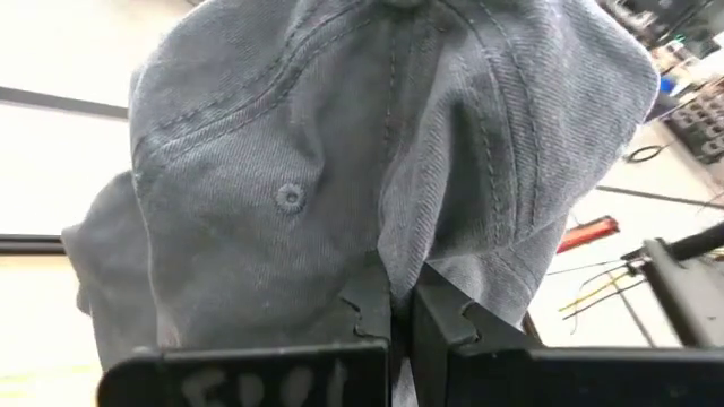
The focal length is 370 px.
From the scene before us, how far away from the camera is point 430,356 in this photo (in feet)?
0.24

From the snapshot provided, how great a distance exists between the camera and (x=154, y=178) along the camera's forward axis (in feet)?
0.32

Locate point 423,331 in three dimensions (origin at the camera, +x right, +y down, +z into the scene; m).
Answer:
(0.012, 0.026, 0.076)

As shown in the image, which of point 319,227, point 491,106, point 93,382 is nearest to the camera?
point 491,106

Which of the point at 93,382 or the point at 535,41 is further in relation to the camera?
the point at 93,382

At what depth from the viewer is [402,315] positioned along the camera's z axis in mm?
88

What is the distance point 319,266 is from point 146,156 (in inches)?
2.18

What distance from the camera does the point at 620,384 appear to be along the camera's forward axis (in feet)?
0.12

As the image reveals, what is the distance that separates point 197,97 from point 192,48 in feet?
0.05

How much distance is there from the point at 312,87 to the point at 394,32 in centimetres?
2.6

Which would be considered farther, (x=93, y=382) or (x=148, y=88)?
(x=93, y=382)

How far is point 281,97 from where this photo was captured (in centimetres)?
10.0

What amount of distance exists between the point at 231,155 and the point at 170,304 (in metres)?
0.05

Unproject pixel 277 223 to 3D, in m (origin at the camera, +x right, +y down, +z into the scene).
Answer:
(-0.024, 0.004, 0.101)

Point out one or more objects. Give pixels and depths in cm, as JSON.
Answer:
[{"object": "grey cap", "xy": [338, 170], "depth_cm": 10.5}]

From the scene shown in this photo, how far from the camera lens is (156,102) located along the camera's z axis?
101mm

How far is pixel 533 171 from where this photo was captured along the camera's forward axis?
0.289ft

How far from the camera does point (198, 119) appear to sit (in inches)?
3.92
